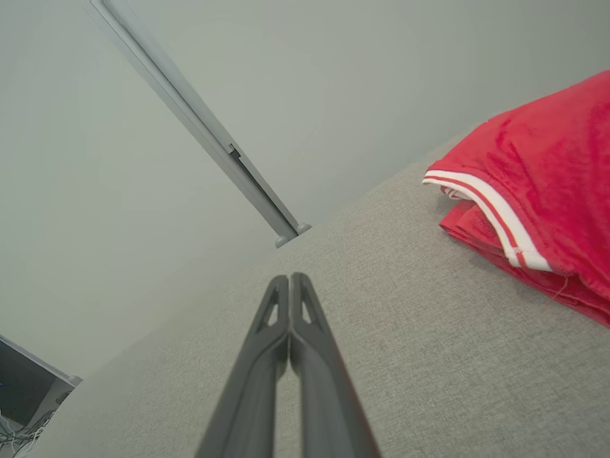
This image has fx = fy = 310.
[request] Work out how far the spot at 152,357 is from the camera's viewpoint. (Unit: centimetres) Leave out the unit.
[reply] 46
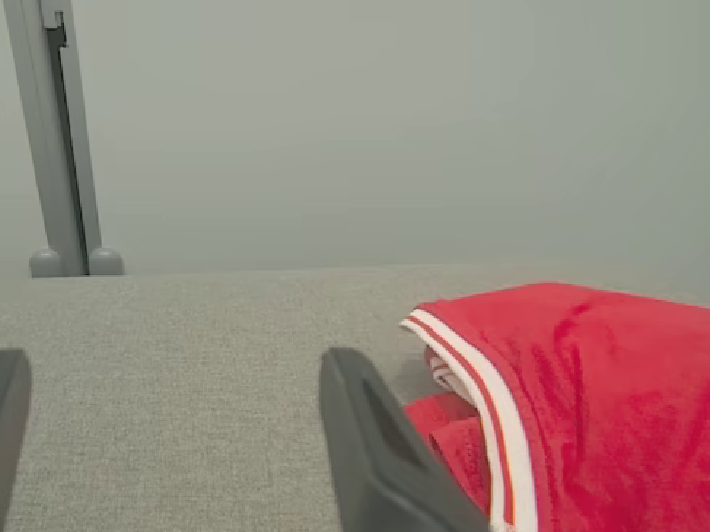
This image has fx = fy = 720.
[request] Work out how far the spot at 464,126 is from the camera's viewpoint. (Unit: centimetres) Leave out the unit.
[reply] 82
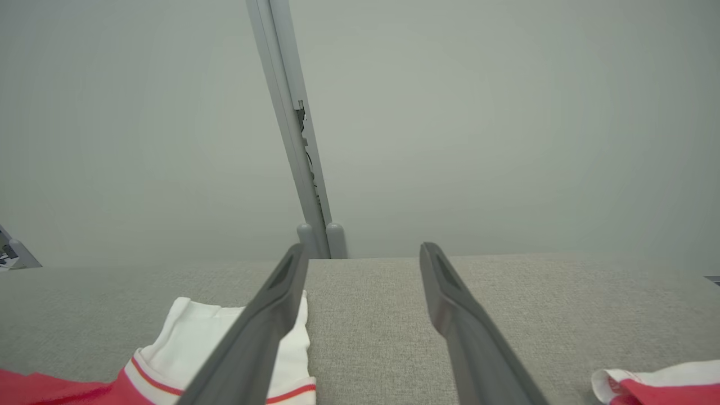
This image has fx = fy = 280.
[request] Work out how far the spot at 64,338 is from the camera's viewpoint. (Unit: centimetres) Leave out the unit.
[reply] 27
